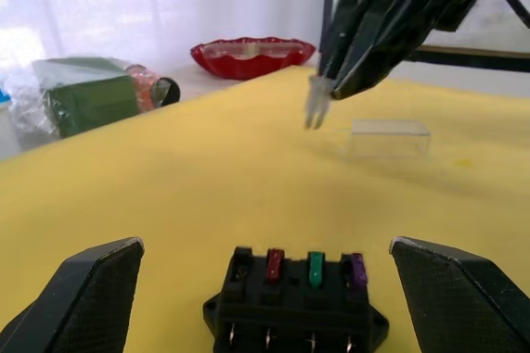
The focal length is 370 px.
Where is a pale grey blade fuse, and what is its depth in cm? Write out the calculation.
Pixel: (315, 103)
Endpoints: (306, 100), (330, 104)
Size in the image = √((330 - 306)² + (104 - 100)²) = 24 px
True size ≈ 1.0 cm
Distance = focal length × true size / size in the image = 370 × 1.0 / 24 = 15.4 cm
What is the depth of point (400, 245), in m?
0.100
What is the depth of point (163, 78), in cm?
53.3
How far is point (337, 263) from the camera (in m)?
0.163
